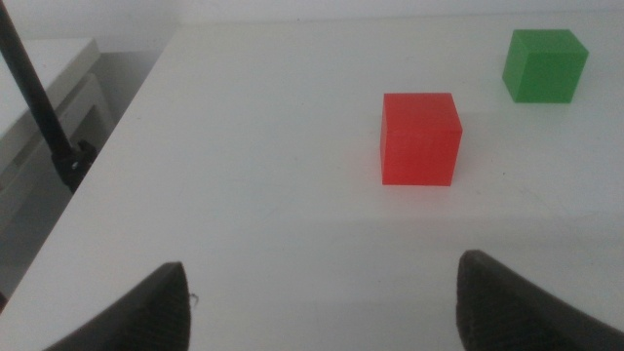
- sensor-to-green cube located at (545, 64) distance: 37.8 cm
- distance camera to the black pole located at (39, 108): 42.7 cm
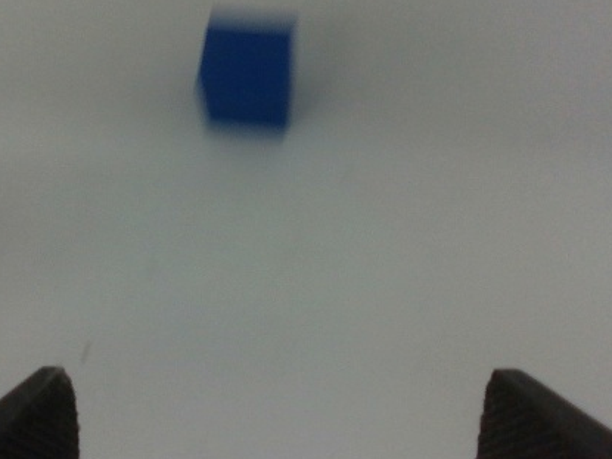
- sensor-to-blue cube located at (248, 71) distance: 36.6 cm
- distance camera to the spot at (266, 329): 35.7 cm
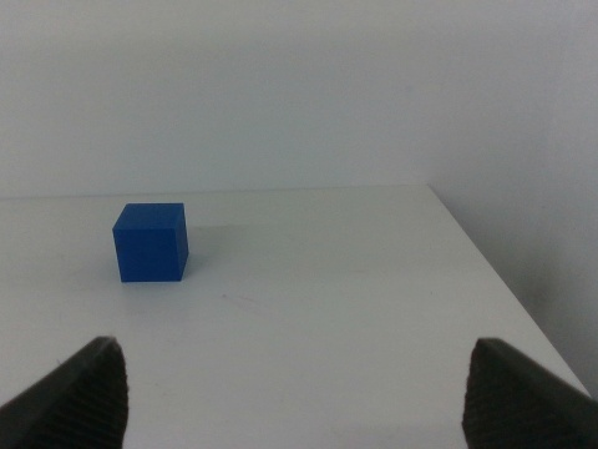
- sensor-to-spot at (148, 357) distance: 37.8 cm
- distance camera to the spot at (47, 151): 62.0 cm
